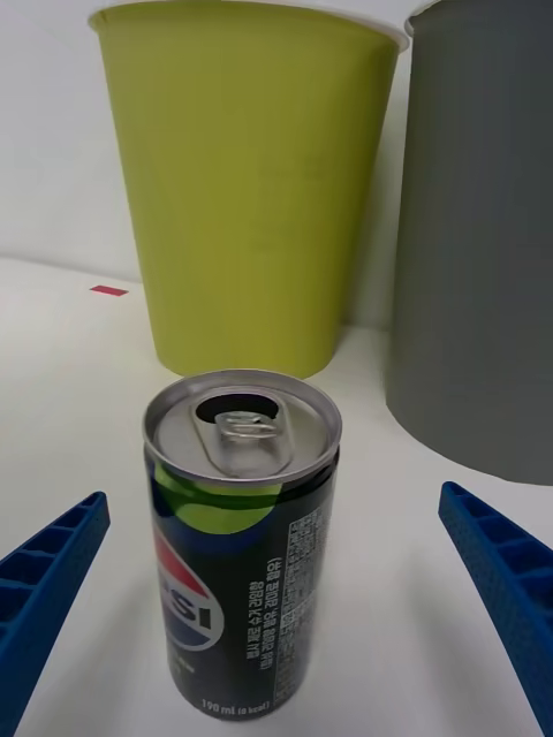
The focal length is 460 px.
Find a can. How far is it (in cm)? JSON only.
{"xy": [241, 492], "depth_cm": 10.0}
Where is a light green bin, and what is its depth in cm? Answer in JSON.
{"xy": [247, 167], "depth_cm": 25.9}
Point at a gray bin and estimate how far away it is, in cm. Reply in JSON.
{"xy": [471, 354], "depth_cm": 24.0}
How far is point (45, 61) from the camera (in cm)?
48.5
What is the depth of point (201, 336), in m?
0.326
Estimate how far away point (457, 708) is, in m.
0.152
